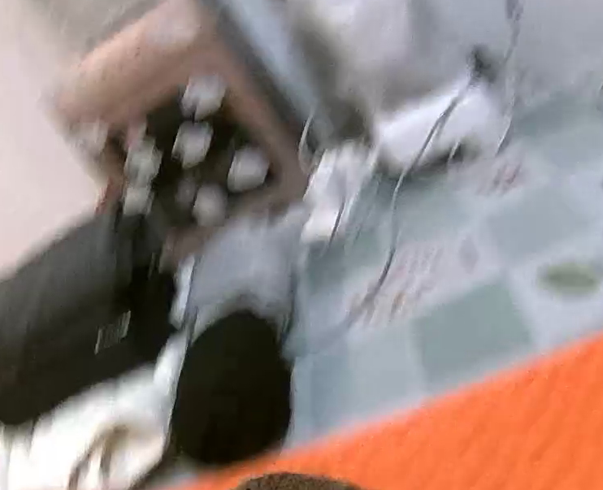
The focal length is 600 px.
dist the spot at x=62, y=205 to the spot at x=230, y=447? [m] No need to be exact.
0.83 m
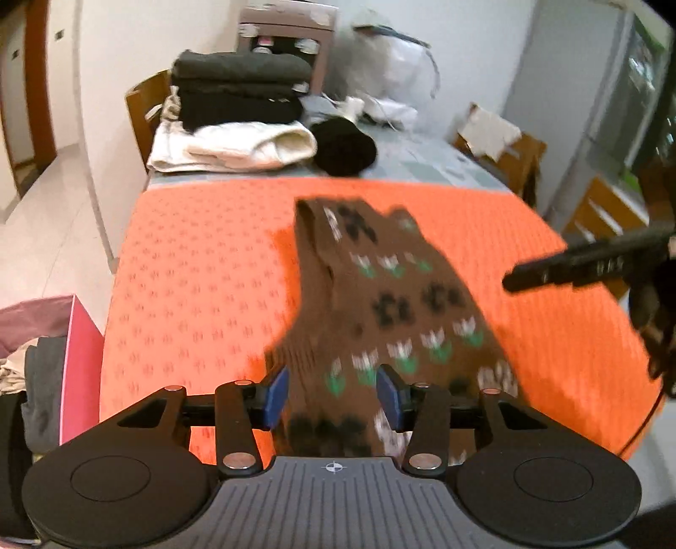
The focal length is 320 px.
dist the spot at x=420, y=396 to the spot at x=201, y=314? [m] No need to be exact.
0.23 m
